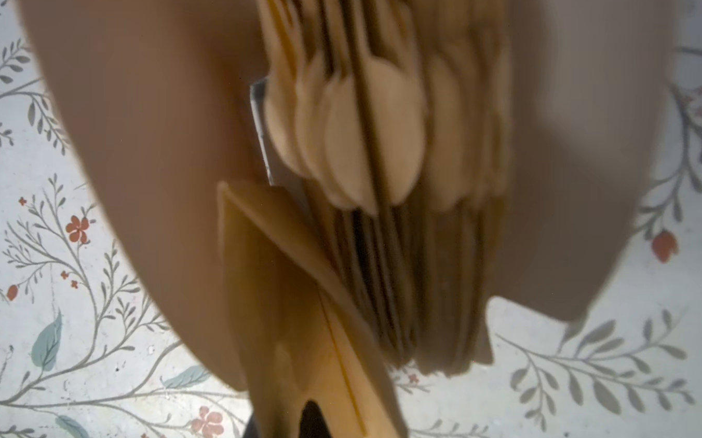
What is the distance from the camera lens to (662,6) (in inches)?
5.52

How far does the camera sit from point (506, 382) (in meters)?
0.152

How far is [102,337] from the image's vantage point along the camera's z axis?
151mm

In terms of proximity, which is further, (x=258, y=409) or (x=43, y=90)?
(x=43, y=90)

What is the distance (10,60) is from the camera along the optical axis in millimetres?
140

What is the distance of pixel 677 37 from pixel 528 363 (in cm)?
11.9

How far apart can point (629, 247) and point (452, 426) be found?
9.2 centimetres

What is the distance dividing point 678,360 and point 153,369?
8.33 inches

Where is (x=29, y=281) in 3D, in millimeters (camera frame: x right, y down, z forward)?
(-161, 29, 149)

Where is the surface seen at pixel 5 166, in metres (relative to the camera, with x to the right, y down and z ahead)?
(-0.170, -0.025, 0.144)

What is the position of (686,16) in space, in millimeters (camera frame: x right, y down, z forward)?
(110, -64, 141)

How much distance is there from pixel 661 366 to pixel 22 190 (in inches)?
11.01

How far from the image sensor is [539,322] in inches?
5.91

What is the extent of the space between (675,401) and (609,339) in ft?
0.099

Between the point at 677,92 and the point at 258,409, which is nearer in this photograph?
the point at 258,409

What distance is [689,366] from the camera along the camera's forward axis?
0.151 meters

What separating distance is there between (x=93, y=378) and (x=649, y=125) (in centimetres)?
25.3

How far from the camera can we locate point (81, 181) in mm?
145

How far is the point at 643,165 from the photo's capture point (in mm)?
145

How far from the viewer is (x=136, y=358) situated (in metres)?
0.152
